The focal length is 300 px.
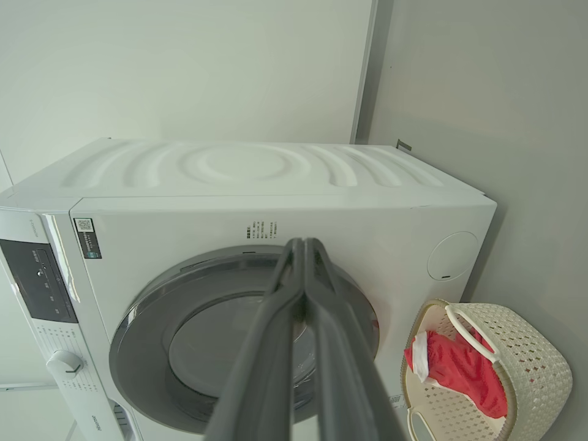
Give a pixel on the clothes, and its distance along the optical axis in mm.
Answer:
(462, 368), 477 mm

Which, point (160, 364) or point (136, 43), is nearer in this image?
point (160, 364)

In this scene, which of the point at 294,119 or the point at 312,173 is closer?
the point at 312,173

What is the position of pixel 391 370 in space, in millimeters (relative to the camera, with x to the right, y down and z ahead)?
(207, 319, 622)

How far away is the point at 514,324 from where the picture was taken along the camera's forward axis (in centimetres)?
45.9

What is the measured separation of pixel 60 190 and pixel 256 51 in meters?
0.662

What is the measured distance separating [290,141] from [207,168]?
486 mm

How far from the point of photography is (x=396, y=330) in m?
0.575

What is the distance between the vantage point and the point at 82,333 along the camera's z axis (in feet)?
1.576

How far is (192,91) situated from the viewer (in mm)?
913

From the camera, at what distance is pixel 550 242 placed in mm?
470

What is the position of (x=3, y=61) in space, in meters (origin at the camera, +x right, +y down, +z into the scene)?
(-0.801, -0.439, 0.810)

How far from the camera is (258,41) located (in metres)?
0.876

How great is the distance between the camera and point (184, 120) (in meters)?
0.946

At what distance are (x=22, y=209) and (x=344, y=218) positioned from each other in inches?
17.55

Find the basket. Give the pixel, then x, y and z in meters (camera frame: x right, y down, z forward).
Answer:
(539, 362), at (0.345, 0.198, 0.399)

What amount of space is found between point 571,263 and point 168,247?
1.973 feet

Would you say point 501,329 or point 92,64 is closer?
point 501,329

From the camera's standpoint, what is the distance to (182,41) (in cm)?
85.4

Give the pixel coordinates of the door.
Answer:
(190, 342)
